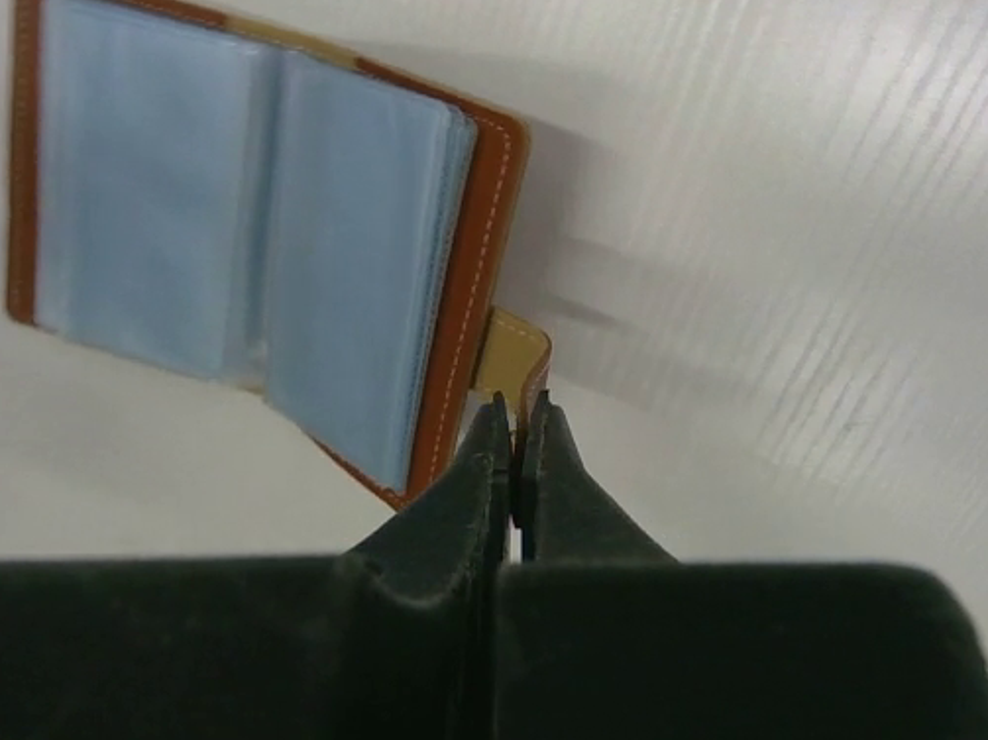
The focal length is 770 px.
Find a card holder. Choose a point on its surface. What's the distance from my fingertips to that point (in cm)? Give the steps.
Where the fingertips would meet: pixel (525, 424), depth ≈ 14.9 cm
Card holder: pixel (252, 209), depth ≈ 19.8 cm
Forward = object depth - fingertip depth = 19.8 - 14.9 = 4.9 cm
Right of the fingertips ≈ -7.3 cm
Down from the fingertips ≈ -4.9 cm
Straight-line distance = sqrt(forward^2 + right^2 + down^2) = sqrt(4.9^2 + (-7.3)^2 + (-4.9)^2) = 10.1 cm
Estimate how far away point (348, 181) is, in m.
0.179
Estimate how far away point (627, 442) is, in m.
0.214
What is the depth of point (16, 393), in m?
0.240
